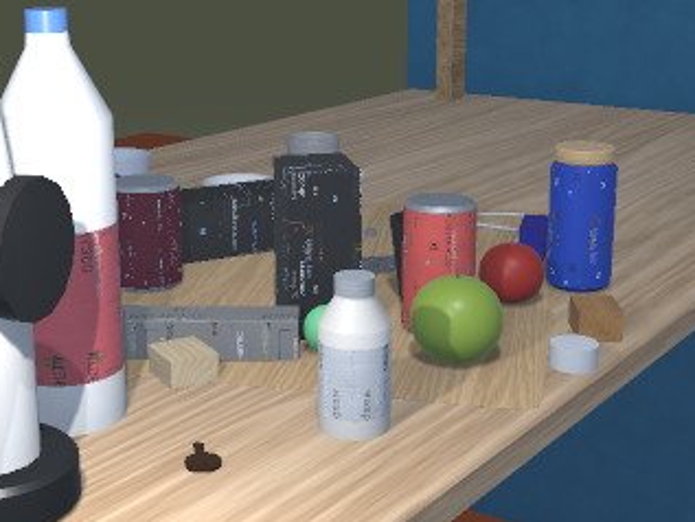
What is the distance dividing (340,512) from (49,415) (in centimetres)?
24.4

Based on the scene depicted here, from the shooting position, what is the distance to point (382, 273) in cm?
130.6

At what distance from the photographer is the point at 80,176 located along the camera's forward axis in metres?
0.851

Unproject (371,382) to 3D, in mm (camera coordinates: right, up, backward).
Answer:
(17, -88, -889)

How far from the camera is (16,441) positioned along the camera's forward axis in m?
0.762

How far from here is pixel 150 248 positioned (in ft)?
4.000

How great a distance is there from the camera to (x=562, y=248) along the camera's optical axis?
1.233 m

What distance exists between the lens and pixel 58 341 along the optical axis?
87.7 centimetres

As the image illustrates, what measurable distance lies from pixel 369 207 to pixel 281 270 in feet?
1.582

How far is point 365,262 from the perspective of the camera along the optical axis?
1288 millimetres

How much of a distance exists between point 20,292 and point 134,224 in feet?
1.628

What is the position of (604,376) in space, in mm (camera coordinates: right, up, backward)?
(214, -96, -1038)

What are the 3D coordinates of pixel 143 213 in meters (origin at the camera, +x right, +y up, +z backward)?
(-0.204, 0.047, -1.208)

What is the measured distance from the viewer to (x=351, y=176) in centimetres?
107.0

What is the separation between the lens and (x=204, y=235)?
1.339m
